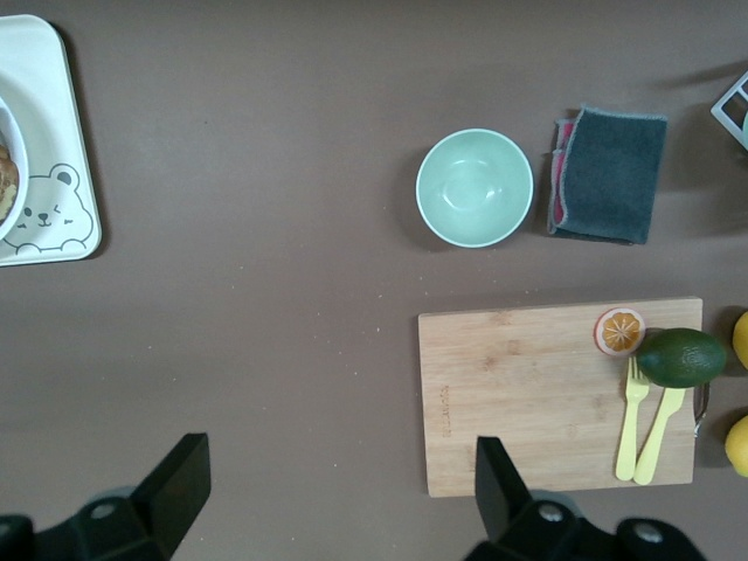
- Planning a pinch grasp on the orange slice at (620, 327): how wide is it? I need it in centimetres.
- 5.7 cm
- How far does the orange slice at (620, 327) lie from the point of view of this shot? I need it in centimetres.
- 52.2 cm
